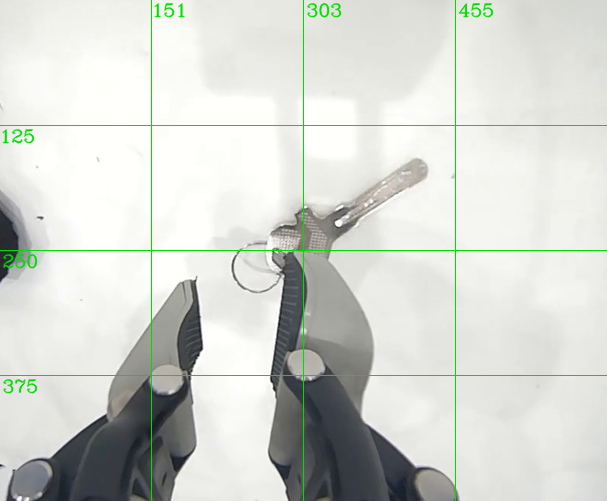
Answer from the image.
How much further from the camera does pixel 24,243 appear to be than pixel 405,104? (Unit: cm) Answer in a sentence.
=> Along the optical axis, pixel 24,243 is offset behind pixel 405,104 by 3.3 centimetres.
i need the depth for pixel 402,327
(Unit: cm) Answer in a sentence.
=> From the viewpoint of this photo, pixel 402,327 is 15.7 centimetres away.
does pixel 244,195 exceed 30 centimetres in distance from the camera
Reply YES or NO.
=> NO
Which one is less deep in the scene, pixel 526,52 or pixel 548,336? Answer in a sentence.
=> Of pixel 526,52 and pixel 548,336, the shallower in depth is pixel 526,52.
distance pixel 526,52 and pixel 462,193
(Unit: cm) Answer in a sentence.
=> The distance from pixel 526,52 to pixel 462,193 is 4.3 centimetres.
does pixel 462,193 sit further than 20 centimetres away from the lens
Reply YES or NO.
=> NO
